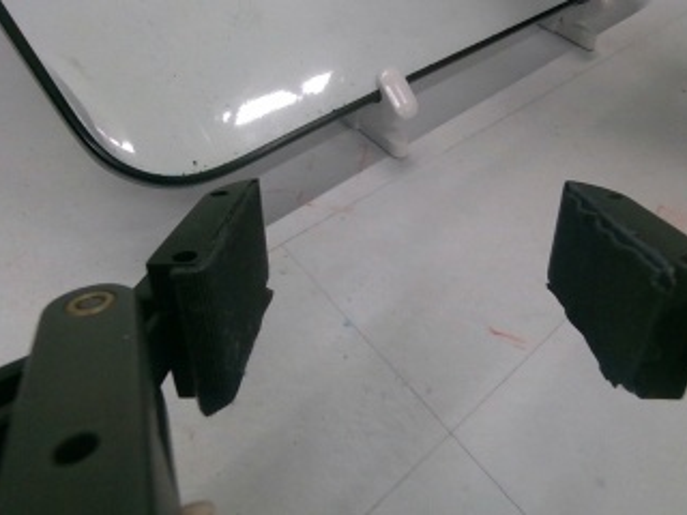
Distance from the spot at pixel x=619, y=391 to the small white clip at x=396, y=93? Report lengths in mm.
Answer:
142 mm.
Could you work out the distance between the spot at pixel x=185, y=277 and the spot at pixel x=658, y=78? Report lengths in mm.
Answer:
314 mm.
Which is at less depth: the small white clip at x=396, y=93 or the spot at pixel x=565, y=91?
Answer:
The small white clip at x=396, y=93.
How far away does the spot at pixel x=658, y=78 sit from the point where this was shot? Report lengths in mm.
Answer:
271 mm.
